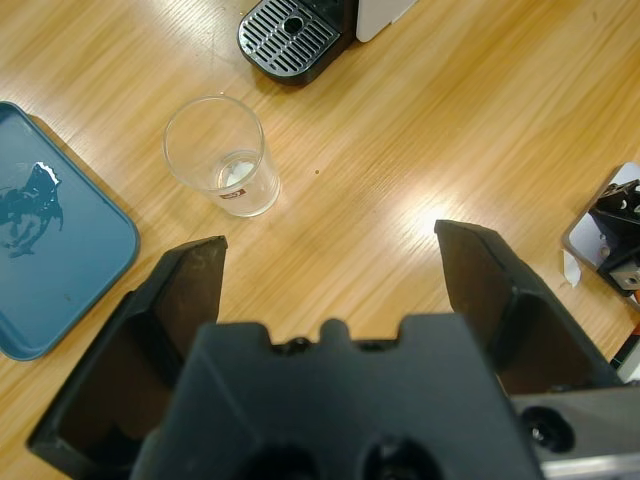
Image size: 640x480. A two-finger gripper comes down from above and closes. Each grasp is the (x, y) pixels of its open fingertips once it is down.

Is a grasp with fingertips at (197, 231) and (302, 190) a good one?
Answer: No

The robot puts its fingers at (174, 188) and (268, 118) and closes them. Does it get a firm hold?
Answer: Yes

